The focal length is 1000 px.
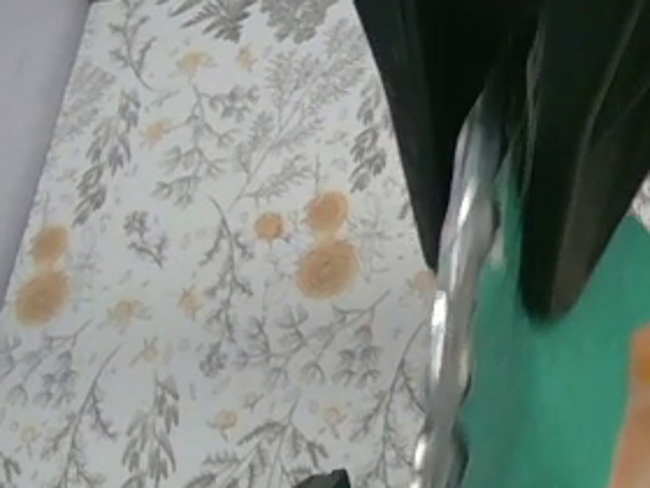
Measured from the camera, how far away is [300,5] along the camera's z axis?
29.35 inches

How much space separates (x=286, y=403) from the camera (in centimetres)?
58.6

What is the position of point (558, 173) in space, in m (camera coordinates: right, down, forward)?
(0.035, -0.011, 0.148)

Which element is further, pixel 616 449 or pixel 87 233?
pixel 87 233

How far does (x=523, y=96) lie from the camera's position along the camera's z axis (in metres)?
0.158

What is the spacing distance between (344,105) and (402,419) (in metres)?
0.231

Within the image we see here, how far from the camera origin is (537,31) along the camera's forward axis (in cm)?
15.3

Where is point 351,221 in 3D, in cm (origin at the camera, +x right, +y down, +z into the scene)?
(1.9, -1.3, 63.1)

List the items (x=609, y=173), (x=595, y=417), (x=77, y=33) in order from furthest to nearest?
(x=77, y=33)
(x=595, y=417)
(x=609, y=173)

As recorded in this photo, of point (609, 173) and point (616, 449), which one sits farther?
point (616, 449)

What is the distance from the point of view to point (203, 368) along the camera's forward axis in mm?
624

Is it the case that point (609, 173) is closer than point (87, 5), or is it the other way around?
point (609, 173)

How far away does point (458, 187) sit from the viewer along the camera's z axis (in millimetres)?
152

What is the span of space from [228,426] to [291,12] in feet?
1.007

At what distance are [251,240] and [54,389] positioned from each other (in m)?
0.153

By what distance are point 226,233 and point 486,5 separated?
1.714ft

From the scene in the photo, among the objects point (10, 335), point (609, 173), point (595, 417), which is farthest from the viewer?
point (10, 335)

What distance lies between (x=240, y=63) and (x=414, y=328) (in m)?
0.260

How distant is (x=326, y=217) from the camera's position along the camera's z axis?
642mm

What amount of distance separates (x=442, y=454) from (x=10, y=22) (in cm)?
69.8

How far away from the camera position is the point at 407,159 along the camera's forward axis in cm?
16.5

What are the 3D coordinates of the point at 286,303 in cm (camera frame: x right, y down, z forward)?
(-2.0, 3.6, 62.2)

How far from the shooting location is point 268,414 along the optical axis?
587 millimetres
